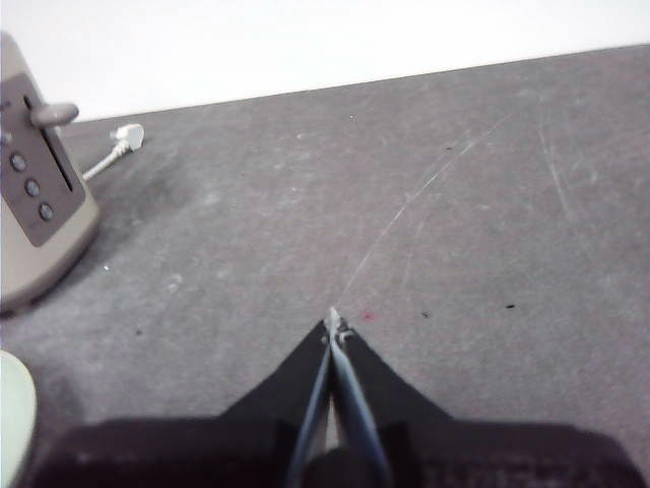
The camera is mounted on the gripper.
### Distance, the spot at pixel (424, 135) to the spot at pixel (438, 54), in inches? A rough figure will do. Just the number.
9

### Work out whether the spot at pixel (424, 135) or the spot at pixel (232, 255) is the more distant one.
spot at pixel (424, 135)

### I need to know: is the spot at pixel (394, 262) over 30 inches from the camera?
No.

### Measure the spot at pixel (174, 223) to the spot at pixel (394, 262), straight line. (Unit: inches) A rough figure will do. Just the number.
9

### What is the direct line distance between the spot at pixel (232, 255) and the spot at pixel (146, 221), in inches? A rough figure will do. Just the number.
5

